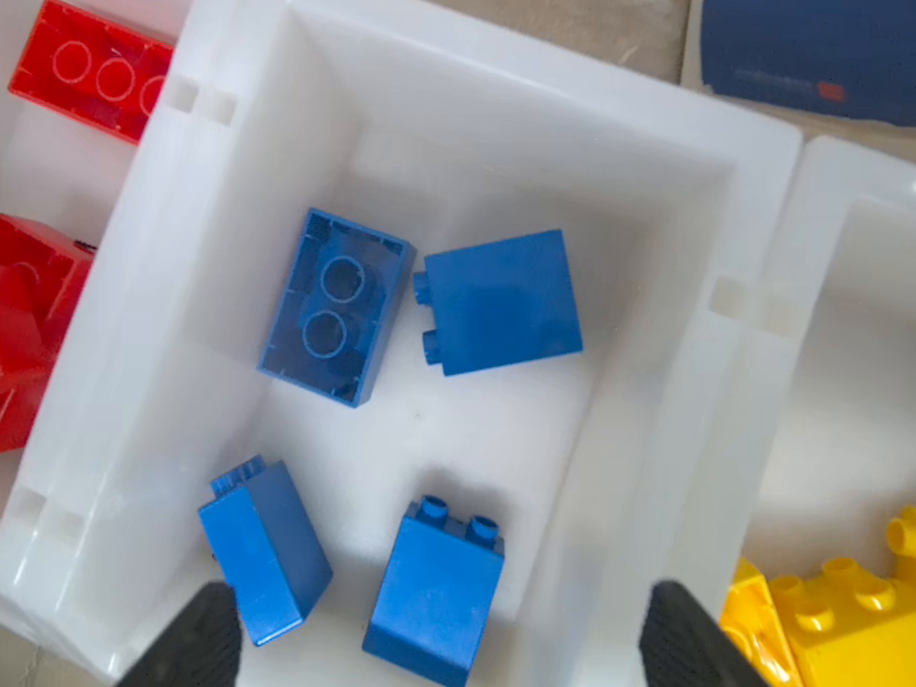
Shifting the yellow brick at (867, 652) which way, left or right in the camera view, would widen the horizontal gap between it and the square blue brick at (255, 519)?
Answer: Right.
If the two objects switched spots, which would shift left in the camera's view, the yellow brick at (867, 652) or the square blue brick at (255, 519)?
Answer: The yellow brick.
